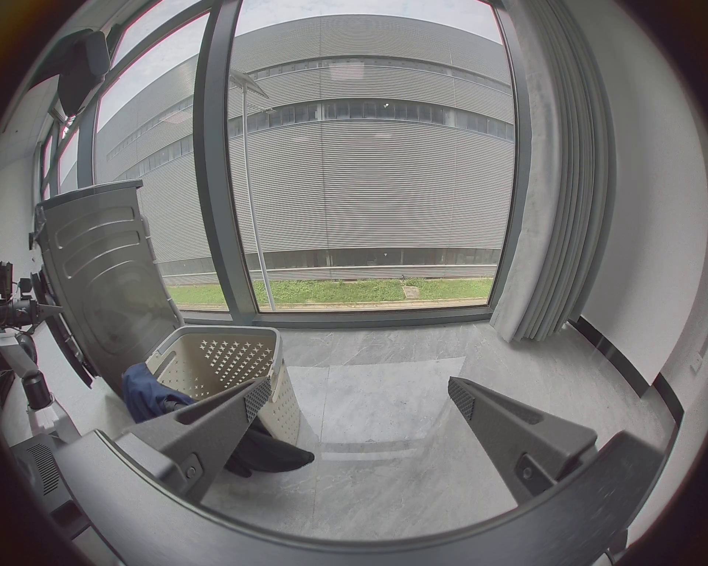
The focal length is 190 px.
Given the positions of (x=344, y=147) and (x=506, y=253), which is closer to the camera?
(x=344, y=147)

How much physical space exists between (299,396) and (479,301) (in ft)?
3.673

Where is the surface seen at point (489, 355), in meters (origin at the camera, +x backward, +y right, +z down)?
(-0.770, 0.650, 0.352)

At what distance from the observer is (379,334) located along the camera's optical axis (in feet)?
3.203

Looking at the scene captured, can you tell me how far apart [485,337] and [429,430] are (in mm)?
624

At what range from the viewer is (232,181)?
755mm

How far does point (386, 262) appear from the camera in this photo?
95.9 centimetres

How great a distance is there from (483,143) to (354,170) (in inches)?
25.47

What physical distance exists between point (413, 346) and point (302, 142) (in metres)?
1.065

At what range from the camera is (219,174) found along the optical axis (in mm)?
673

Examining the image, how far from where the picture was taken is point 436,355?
0.814 m

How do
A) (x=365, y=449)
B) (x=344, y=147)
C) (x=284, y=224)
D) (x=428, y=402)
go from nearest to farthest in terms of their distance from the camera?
(x=365, y=449) → (x=428, y=402) → (x=344, y=147) → (x=284, y=224)

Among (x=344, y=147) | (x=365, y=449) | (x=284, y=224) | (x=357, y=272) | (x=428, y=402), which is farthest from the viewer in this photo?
(x=357, y=272)

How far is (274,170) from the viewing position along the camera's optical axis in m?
0.750

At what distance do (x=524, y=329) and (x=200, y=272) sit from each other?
1.798 meters

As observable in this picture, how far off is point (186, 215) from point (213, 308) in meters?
0.596

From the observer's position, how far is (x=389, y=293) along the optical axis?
1.039 metres

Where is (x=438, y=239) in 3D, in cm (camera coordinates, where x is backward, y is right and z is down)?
(-90.6, 42.3, -21.7)

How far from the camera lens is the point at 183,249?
34.55 inches

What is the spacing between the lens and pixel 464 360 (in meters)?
0.767

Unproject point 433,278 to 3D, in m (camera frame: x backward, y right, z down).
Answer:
(-1.001, 0.428, -0.022)

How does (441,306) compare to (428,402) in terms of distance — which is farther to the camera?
(441,306)

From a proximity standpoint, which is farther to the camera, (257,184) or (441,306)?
(441,306)
